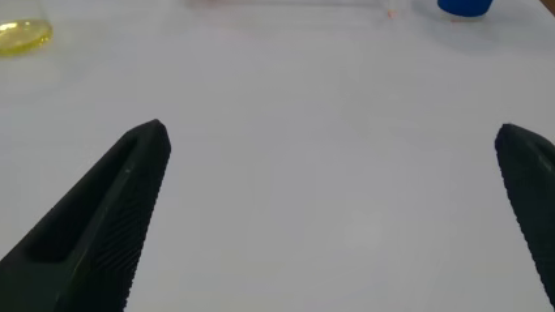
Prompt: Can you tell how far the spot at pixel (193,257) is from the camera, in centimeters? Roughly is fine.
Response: Its depth is about 27 cm.

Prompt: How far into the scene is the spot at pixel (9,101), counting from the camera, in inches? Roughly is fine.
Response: I'd say 15 in.

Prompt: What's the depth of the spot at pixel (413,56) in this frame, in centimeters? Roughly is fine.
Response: 42 cm.

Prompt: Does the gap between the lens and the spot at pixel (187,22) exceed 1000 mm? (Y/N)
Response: N

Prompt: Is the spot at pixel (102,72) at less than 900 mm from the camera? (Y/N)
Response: Y

